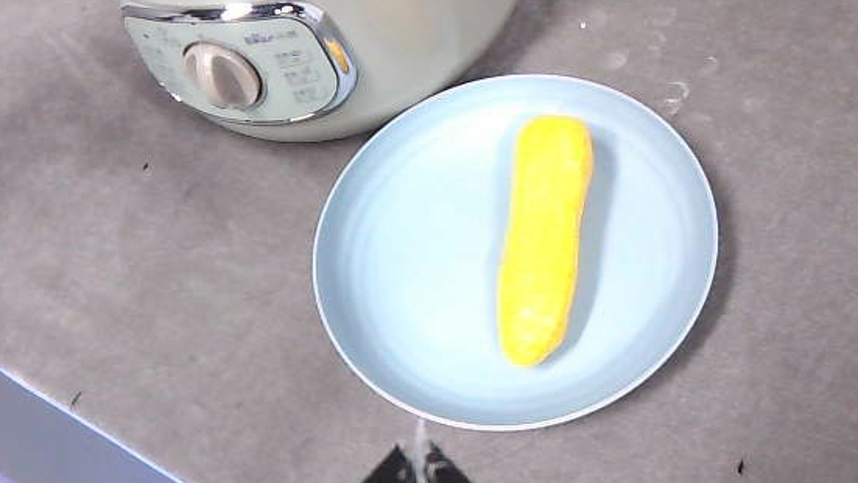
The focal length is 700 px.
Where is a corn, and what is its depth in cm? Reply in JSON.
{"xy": [552, 164], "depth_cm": 34.1}
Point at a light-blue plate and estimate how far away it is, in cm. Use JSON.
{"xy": [410, 234], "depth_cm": 38.6}
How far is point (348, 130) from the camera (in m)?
0.40
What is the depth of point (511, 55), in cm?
42.7
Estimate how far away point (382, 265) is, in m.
0.38
